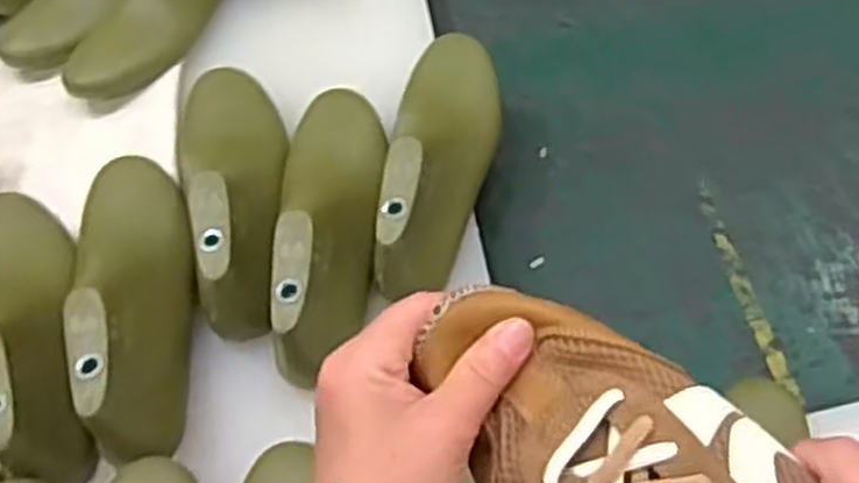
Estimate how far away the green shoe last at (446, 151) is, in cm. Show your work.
Endpoints: (473, 37), (390, 300)
True size ≈ 21.5 cm
Size in pixels = √((473 - 390)² + (300 - 37)²) = 276 px
Focal length ≈ 920 px
Distance = focal length · true size / size in pixels = 920 · 21.5 / 276 = 71.7 cm
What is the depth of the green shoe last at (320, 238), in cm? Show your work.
Endpoints: (341, 89), (307, 389)
True size ≈ 22.5 cm
Size in pixels = √((341 - 307)² + (389 - 89)²) = 302 px
Distance = focal length · true size / size in pixels = 920 · 22.5 / 302 = 68.5 cm
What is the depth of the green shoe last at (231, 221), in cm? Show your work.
Endpoints: (237, 70), (218, 334)
True size ≈ 20.6 cm
Size in pixels = √((237 - 218)² + (334 - 70)²) = 265 px
Distance = focal length · true size / size in pixels = 920 · 20.6 / 265 = 71.5 cm
